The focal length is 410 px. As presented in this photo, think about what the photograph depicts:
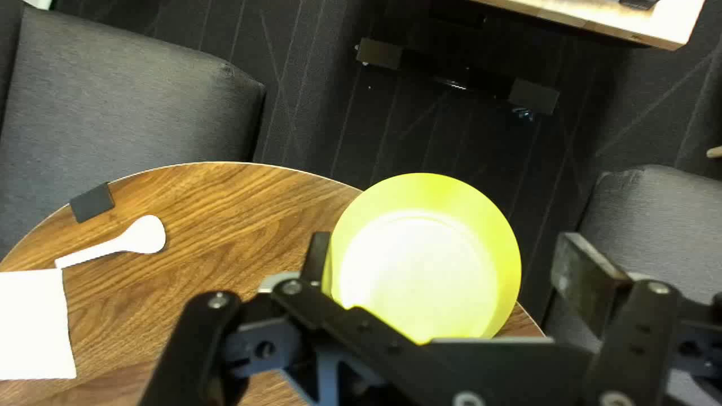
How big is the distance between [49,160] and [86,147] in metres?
0.138

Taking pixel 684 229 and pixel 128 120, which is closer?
pixel 684 229

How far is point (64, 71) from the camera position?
119.4 centimetres

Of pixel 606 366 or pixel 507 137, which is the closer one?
pixel 606 366

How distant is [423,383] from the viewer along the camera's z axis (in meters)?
0.073

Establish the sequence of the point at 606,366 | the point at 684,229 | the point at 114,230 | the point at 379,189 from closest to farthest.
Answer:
the point at 606,366
the point at 379,189
the point at 114,230
the point at 684,229

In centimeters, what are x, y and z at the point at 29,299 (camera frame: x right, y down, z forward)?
(-38.1, 10.8, 47.0)

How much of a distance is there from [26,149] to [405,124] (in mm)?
1171

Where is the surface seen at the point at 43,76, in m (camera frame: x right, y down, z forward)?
(-0.937, -0.375, 1.211)

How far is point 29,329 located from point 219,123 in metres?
0.827

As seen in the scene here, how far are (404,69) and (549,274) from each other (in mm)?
831

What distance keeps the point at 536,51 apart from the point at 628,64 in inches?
10.56

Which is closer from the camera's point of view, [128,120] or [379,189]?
[379,189]

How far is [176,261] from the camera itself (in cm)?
43.2

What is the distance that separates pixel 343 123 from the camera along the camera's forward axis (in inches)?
57.02

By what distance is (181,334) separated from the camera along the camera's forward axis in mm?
96

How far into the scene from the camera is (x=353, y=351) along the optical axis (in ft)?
0.277

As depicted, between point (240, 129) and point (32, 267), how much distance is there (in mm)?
877

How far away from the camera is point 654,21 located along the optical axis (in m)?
0.528

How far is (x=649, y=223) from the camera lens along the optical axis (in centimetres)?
99.9

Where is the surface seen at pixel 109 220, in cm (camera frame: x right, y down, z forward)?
(-27.3, 1.7, 44.4)

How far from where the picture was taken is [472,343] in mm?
97

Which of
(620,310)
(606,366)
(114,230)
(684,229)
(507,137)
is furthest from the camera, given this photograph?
(507,137)
